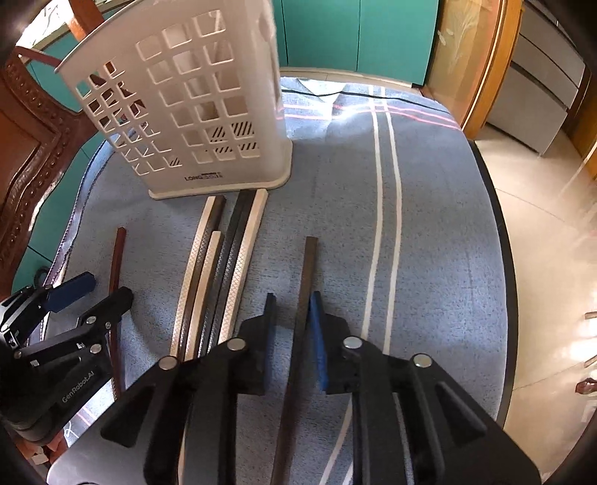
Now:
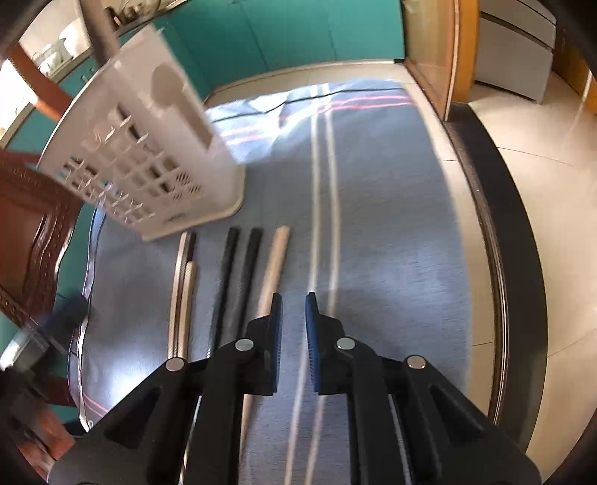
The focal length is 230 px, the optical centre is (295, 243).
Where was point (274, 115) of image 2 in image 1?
[329, 101]
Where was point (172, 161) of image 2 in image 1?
[244, 102]
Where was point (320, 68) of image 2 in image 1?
[340, 74]
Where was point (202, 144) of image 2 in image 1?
[275, 98]
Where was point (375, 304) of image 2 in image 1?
[432, 304]
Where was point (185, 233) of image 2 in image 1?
[213, 197]
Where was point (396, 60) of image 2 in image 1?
[413, 85]
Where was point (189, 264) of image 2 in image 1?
[216, 233]
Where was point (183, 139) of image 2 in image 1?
[264, 83]
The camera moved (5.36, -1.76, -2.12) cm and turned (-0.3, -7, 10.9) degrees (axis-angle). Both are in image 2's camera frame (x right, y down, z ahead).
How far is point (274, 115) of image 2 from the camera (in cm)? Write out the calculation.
In image 1: (329, 101)
Lens distortion: too large to triangulate
Estimated depth ≈ 22.5 cm
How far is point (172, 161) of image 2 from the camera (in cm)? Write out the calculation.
In image 1: (244, 102)
Lens distortion: too large to triangulate
Estimated depth ≈ 13.7 cm
